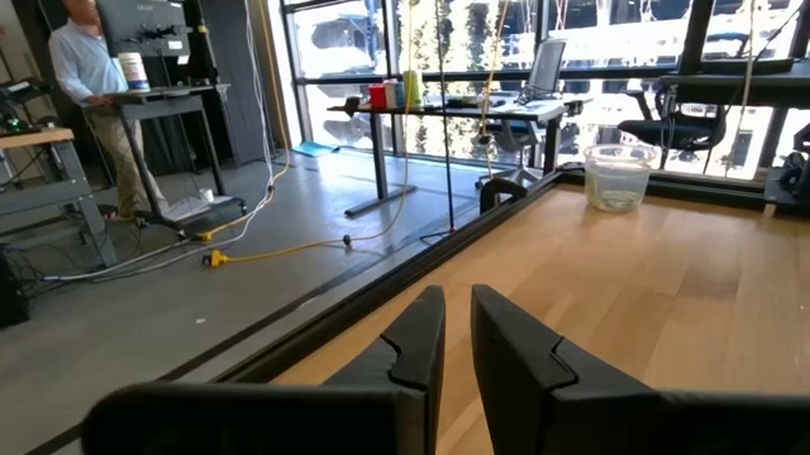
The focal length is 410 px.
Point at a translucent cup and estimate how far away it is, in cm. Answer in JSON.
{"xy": [620, 164], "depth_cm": 60.3}
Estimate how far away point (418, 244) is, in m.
2.471
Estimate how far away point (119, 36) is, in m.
2.294
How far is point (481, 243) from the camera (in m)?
0.568
